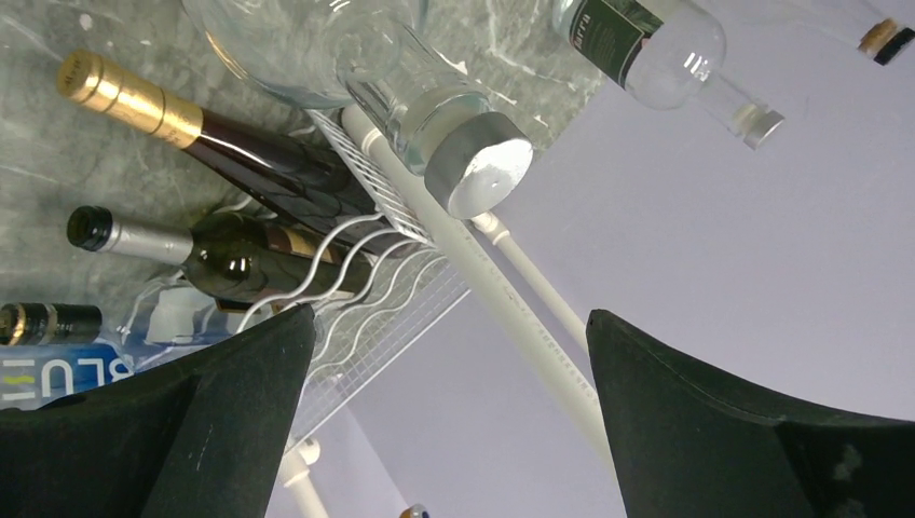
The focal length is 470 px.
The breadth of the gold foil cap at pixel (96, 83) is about 2.5 cm.
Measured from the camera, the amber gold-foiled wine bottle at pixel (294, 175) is 34.8 cm away.
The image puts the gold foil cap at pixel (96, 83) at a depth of 23.3 cm.
